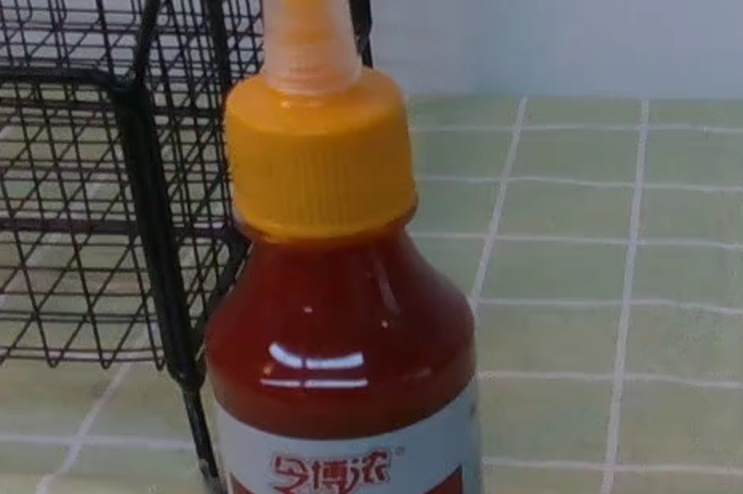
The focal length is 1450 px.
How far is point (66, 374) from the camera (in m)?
0.44
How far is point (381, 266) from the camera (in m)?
0.27
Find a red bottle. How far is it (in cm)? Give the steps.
Position in the image: (341, 323)
Edges: (208, 343), (473, 329)
Span in pixels = √((473 − 208)² + (343 − 329)²) = 265 px
Actual span ≈ 5.0 cm
Distance from the camera = focal length × actual span / span in pixels = 1450 × 5.0 / 265 = 27.4 cm
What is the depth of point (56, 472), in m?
0.40
